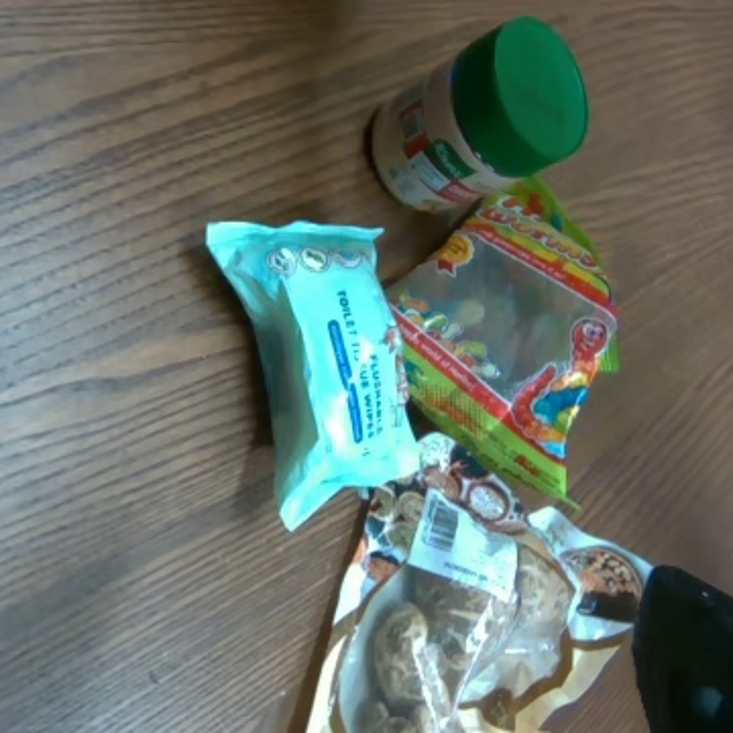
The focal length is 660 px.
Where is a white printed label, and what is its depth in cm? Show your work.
Location: (463, 552)
Edges: (418, 525), (515, 564)
Apparent size = √((515 - 418)² + (564 - 525)²) = 105 px
Real size ≈ 4.6 cm
Distance from the camera = focal length × real size / apparent size = 660 × 4.6 / 105 = 28.9 cm
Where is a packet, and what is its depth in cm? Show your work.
Location: (300, 267)
Edges: (290, 225), (360, 485)
Apparent size = √((360 - 290)² + (485 - 225)²) = 269 px
Real size ≈ 11.2 cm
Distance from the camera = focal length × real size / apparent size = 660 × 11.2 / 269 = 27.5 cm
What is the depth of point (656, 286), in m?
0.479
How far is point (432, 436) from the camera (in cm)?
31.1
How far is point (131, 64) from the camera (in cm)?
28.1
